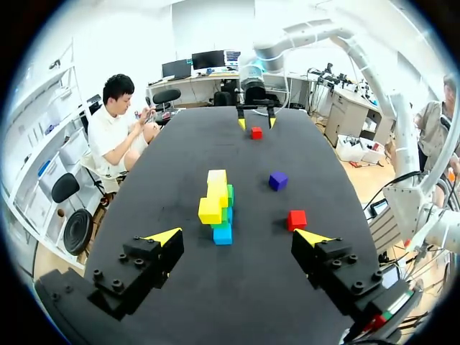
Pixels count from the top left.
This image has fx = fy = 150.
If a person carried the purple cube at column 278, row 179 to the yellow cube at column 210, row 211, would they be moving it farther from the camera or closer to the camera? closer
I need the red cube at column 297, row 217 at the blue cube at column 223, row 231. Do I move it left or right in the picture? left
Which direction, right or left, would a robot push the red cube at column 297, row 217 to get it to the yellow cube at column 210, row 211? left
